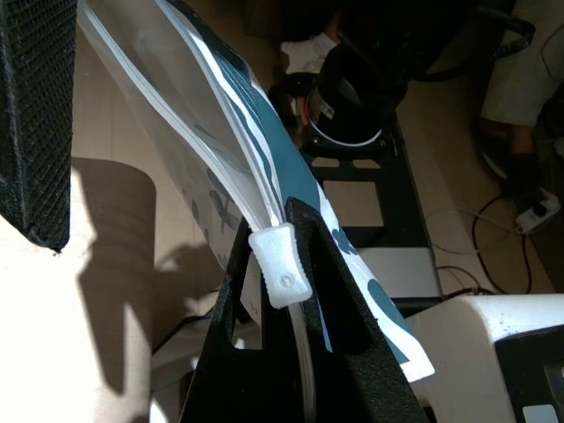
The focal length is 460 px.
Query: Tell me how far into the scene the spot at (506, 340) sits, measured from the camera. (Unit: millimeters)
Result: It's about 185 mm away.
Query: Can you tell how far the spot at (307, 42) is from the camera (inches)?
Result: Close to 50.7 in.
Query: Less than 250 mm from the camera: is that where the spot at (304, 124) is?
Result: No.
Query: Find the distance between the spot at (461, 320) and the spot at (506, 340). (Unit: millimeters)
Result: About 22 mm, straight-line.
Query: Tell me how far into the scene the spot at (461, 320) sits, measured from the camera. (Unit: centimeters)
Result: 20.5 cm.
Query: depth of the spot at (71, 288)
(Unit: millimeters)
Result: Looks like 270 mm.
